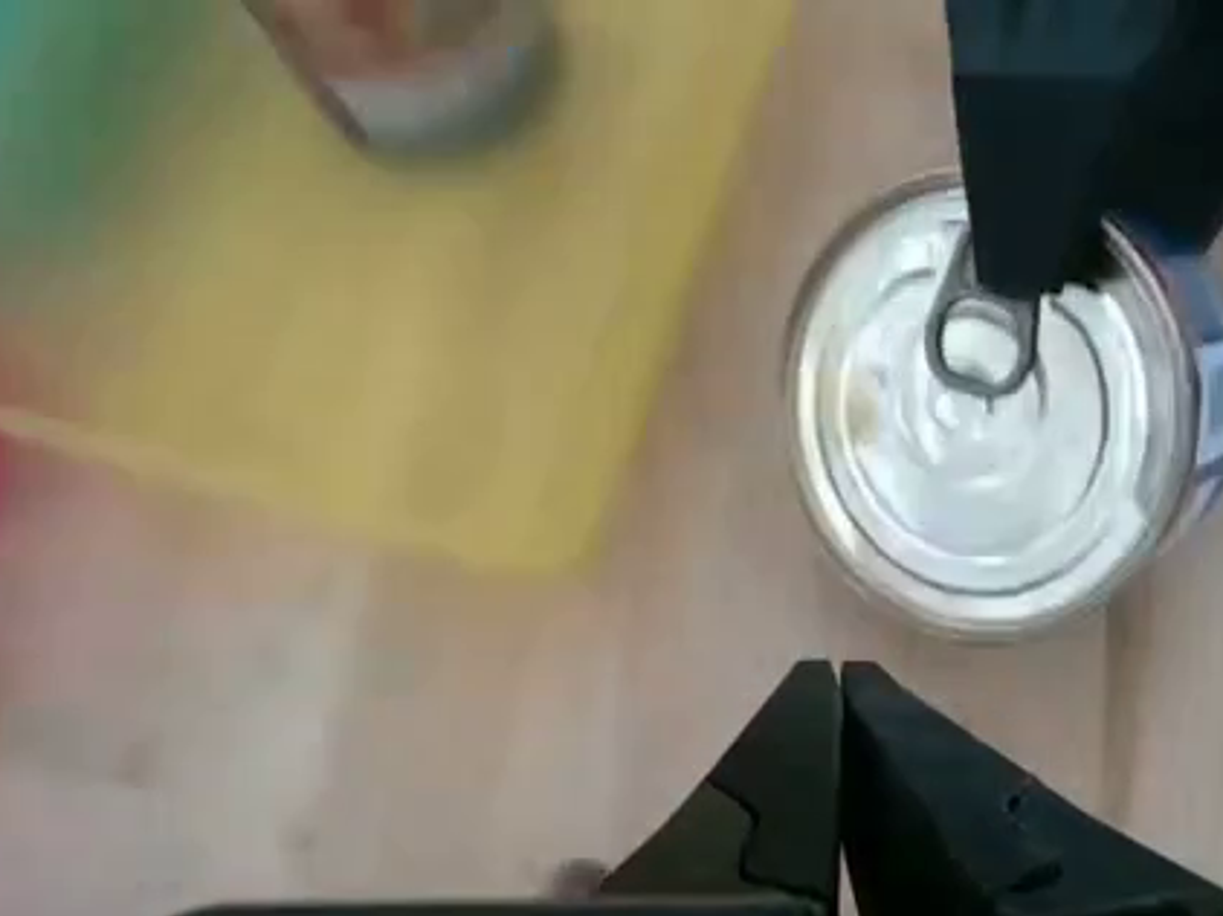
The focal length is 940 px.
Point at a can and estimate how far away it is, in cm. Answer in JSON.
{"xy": [427, 71], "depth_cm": 25.3}
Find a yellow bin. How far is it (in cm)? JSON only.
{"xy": [349, 337], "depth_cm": 26.2}
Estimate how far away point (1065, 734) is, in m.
0.206
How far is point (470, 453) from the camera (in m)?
0.245
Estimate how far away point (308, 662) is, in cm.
23.5
